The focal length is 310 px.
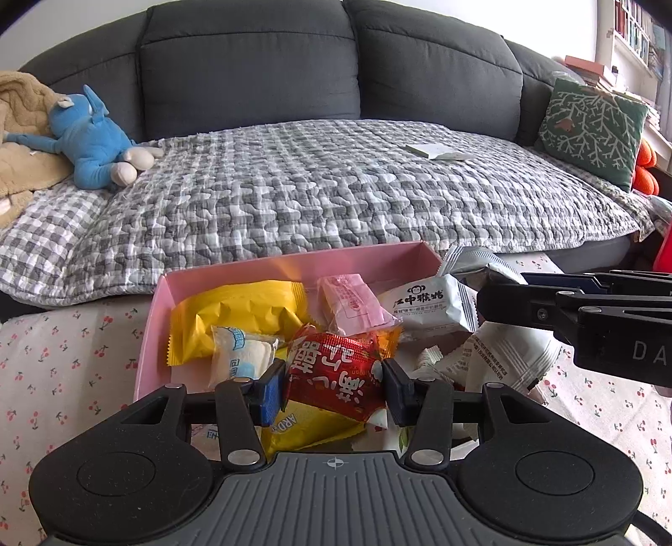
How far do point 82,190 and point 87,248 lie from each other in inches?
9.05

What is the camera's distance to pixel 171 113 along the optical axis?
576 mm

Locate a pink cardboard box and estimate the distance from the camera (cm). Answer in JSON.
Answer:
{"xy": [156, 319], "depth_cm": 21.4}

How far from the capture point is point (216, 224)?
30.8 cm

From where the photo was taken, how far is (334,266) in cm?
29.3

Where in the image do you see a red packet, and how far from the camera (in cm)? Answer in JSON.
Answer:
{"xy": [332, 378], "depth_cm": 12.2}

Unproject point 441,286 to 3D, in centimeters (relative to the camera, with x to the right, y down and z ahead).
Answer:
(8.6, -0.3, 24.6)

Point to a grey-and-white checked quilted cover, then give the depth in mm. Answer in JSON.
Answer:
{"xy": [336, 184], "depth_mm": 356}

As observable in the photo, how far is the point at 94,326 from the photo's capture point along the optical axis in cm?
24.9

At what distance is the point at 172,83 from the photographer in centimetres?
54.6

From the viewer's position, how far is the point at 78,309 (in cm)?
25.9

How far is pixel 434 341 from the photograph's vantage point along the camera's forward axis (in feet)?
0.79

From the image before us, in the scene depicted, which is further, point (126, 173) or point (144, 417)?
point (126, 173)

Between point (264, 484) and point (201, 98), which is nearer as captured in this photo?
point (264, 484)

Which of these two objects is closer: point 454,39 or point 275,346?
point 275,346

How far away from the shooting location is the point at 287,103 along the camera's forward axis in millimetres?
647

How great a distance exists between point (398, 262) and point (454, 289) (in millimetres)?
78

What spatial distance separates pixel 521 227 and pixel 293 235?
313 mm

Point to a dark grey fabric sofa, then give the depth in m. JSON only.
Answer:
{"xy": [252, 63], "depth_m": 0.584}

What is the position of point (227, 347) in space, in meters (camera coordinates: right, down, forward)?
(-0.068, 0.036, 0.184)

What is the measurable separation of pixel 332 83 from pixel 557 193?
58.3 centimetres
